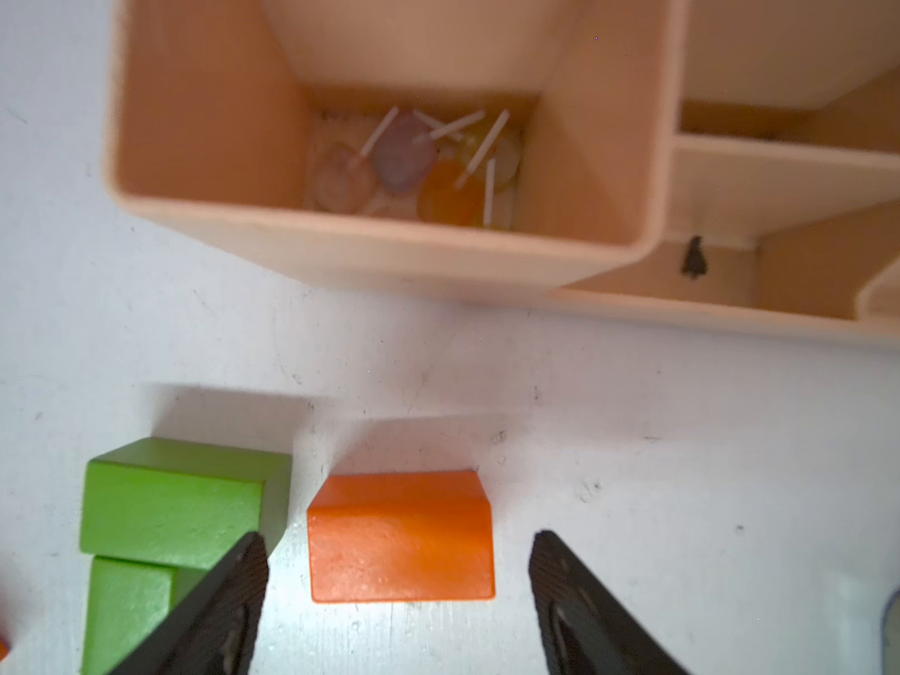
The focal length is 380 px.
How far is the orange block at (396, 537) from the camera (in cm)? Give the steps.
True span: about 5.9 cm
Edge pixels: (309, 541), (491, 534)
Span in the image = sqrt((491 - 309)^2 + (541 - 534)^2) = 182 px
Distance from the camera = focal length * true span / span in the image = 380 * 5.9 / 182 = 12.3 cm
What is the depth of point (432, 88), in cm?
11.7
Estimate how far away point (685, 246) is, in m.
0.13
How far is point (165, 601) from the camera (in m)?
0.12
